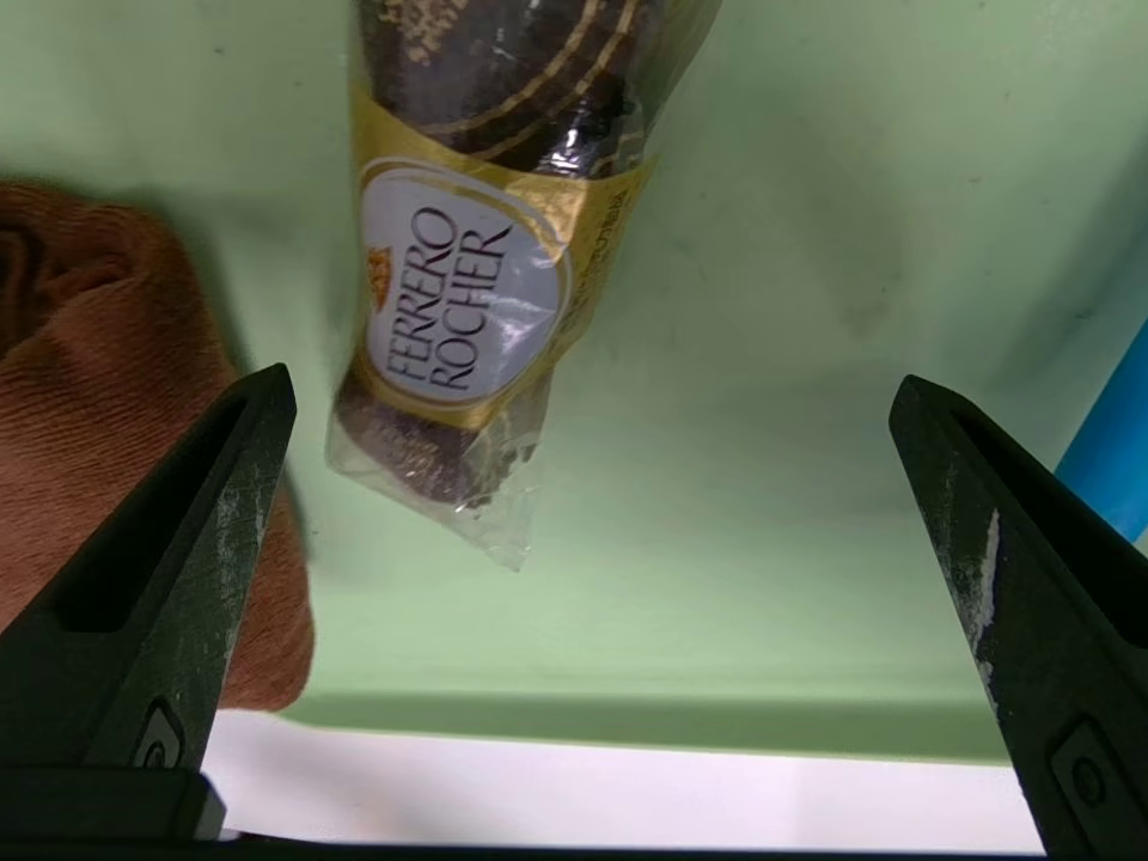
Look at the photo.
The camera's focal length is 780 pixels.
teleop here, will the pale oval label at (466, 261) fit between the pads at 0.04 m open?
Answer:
Yes
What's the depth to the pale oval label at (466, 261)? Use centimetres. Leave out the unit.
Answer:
9.5
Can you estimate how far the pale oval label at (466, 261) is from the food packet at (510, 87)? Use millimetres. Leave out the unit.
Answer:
22
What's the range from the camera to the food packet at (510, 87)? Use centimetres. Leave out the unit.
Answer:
8.0
